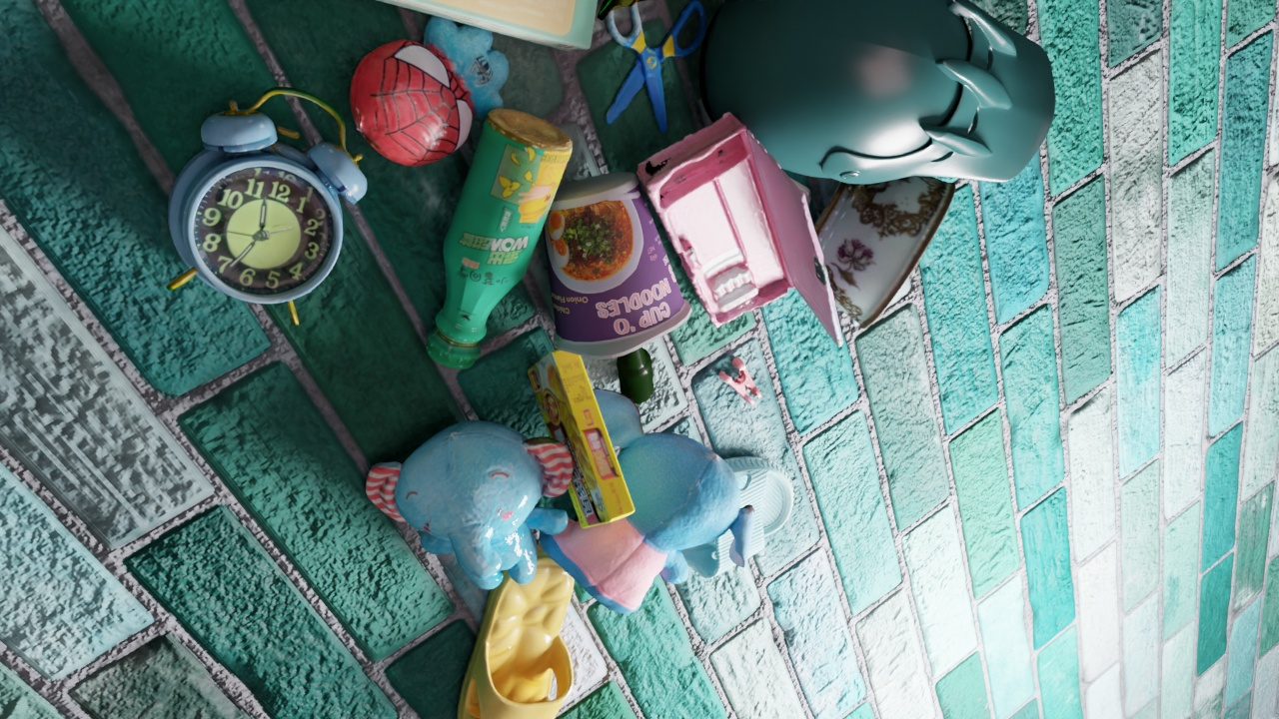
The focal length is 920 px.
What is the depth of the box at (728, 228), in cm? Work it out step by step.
Opposite edges: (723, 114), (840, 344)
Real size ~ 21.8 cm
Size in pixels = sqrt((840 - 723)**2 + (344 - 114)**2) = 258 px
Depth = focal length * real size / size in pixels = 920 * 21.8 / 258 = 77.7 cm
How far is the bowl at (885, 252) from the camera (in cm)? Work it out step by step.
Opposite edges: (951, 183), (861, 328)
Real size ~ 16.4 cm
Size in pixels = sqrt((951 - 861)**2 + (328 - 183)**2) = 171 px
Depth = focal length * real size / size in pixels = 920 * 16.4 / 171 = 88.2 cm
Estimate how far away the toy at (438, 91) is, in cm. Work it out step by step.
Opposite edges: (361, 134), (504, 55)
Real size ~ 11.9 cm
Size in pixels = sqrt((504 - 361)**2 + (134 - 55)**2) = 163 px
Depth = focal length * real size / size in pixels = 920 * 11.9 / 163 = 67.2 cm
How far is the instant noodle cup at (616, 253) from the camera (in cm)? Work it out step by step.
Opposite edges: (614, 172), (614, 358)
Real size ~ 15.3 cm
Size in pixels = 358 - 172 = 186 px
Depth = focal length * real size / size in pixels = 920 * 15.3 / 186 = 75.7 cm
